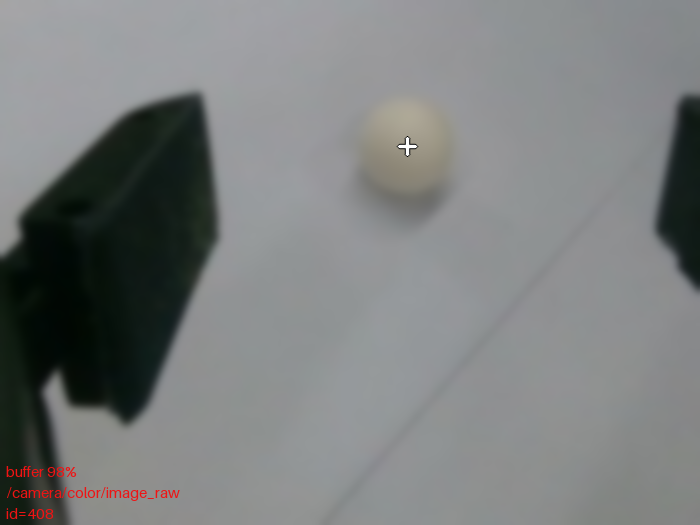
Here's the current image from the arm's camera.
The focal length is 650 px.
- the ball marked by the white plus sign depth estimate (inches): 10
